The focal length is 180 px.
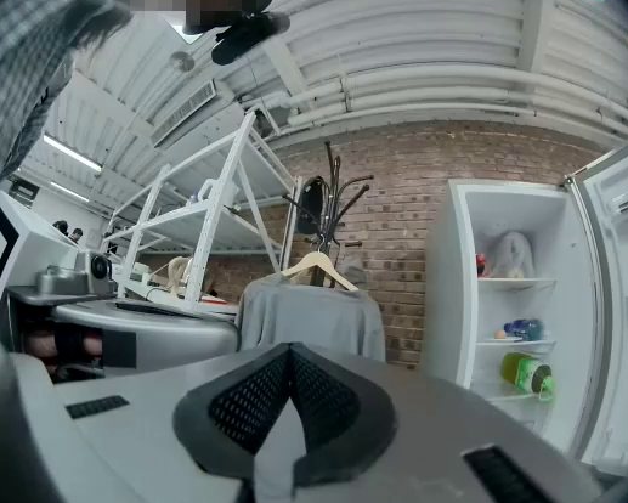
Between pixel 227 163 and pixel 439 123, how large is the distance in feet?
4.899

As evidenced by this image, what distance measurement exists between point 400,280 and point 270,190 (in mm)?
990

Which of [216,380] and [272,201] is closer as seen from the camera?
[216,380]

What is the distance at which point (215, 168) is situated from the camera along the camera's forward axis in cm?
102.0

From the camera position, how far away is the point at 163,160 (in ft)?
6.030

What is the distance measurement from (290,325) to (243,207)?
123.2 cm

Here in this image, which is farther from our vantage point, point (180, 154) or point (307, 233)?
point (180, 154)

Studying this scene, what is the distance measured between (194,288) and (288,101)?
1402 mm

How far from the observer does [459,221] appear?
0.427 meters

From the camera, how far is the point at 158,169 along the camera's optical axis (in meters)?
1.981

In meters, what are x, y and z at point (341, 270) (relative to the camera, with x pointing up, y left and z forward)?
(-0.061, -0.092, 0.598)

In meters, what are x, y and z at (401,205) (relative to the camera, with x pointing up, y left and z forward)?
(0.269, -0.518, 1.039)

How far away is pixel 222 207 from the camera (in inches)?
27.31

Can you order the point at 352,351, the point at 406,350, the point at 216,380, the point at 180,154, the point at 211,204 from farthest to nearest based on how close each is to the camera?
the point at 180,154
the point at 406,350
the point at 211,204
the point at 352,351
the point at 216,380

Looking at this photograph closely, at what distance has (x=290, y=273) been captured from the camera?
22.97 inches

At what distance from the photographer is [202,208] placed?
0.656m

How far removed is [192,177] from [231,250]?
61.9 centimetres

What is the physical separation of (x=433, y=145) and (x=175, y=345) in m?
1.553

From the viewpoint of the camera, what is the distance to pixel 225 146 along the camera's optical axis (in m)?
0.819

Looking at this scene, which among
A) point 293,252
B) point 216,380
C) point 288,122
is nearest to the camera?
point 216,380

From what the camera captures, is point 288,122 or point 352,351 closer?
point 352,351

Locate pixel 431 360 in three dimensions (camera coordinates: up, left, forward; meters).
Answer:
(-0.390, -0.442, 0.563)

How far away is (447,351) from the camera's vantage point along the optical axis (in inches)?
16.91
